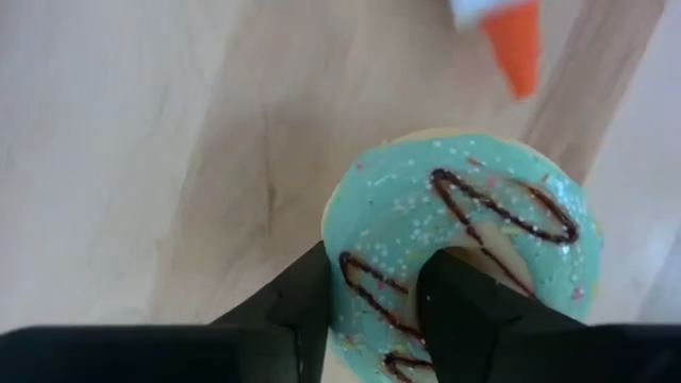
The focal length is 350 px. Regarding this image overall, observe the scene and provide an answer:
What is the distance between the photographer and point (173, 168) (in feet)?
0.38

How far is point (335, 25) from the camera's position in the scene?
0.11 meters

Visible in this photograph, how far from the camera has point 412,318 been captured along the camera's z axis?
85mm

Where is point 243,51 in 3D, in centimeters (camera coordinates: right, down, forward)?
(-3.2, -4.6, 11.1)

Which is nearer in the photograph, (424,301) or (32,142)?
(424,301)

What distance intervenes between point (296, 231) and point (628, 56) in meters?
0.13

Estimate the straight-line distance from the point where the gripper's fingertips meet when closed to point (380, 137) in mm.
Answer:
40

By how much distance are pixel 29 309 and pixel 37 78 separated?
78 millimetres

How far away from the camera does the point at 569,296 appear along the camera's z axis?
0.08m

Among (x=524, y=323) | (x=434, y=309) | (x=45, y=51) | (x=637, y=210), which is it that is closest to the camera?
(x=524, y=323)

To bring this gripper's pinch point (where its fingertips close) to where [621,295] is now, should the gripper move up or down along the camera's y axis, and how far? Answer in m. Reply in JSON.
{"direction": "down", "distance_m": 0.020}

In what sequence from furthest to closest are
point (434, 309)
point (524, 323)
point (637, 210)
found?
point (637, 210) > point (434, 309) > point (524, 323)

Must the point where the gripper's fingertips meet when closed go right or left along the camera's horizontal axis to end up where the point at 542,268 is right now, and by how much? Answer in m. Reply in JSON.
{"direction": "right", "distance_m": 0.038}

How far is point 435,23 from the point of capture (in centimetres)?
11.4

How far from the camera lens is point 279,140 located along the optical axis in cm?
11.6

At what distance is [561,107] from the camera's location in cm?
12.1

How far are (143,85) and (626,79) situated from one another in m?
0.17

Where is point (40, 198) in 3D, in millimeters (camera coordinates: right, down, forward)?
(-101, 1, 113)

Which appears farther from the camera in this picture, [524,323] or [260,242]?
[260,242]

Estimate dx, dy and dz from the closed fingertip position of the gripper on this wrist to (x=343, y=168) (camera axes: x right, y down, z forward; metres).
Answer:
(-0.010, -0.028, 0.009)

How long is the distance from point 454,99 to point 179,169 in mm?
97

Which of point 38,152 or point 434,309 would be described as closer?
point 434,309

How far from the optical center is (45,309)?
11.9cm

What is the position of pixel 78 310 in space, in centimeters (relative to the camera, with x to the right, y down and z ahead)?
(-9.3, 4.1, 12.0)

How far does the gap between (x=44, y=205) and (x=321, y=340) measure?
0.343ft

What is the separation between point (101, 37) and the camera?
10.8 cm

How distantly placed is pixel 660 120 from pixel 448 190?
104 mm
